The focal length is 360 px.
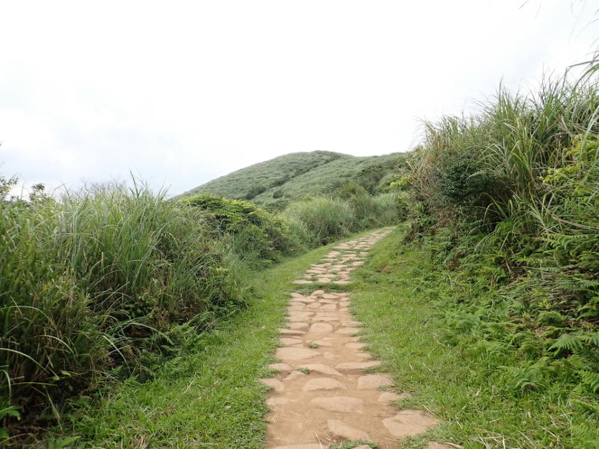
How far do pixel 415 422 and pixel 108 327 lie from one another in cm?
240

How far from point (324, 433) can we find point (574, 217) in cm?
302

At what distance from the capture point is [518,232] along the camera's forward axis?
421cm

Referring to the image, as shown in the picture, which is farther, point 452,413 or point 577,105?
point 577,105

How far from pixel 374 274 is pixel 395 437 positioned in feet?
15.6

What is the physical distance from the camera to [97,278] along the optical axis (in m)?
3.21

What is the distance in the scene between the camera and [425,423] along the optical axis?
2.29 meters

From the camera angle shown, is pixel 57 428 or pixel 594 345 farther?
pixel 594 345

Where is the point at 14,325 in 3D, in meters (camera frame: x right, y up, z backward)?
(-1.70, -0.61, -2.18)

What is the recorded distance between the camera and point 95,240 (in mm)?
3262

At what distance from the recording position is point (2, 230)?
7.89ft

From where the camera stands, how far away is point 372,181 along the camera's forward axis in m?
22.4

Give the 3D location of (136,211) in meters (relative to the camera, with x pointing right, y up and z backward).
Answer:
(-1.78, 0.14, -3.98)

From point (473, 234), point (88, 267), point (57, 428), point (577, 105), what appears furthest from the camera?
point (473, 234)

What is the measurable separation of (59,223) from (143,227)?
0.79 meters

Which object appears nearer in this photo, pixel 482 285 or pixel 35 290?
pixel 35 290

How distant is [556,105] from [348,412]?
4.19 m

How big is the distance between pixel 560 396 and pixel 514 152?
9.65 feet

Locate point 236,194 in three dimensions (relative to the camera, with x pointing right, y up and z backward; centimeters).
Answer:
(-496, 237, -2858)

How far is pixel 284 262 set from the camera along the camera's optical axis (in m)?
9.07

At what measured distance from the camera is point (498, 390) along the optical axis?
8.29 ft

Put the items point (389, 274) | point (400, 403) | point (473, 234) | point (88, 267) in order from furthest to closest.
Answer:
point (389, 274), point (473, 234), point (88, 267), point (400, 403)

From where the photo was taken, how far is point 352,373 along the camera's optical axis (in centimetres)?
313
